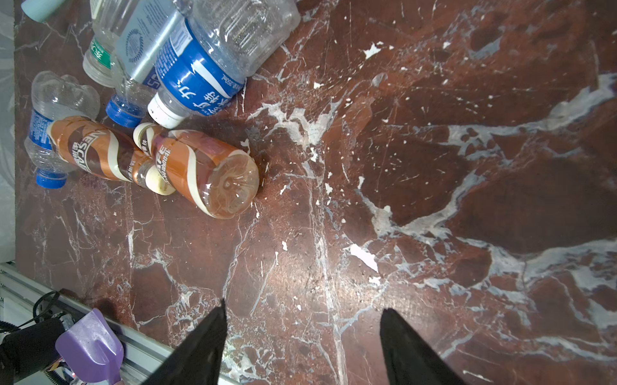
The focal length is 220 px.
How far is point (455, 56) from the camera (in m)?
0.154
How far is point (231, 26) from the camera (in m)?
0.162
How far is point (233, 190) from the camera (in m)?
0.185
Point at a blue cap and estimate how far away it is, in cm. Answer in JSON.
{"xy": [50, 179], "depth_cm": 32.6}
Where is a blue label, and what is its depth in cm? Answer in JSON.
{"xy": [196, 81], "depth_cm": 18.0}
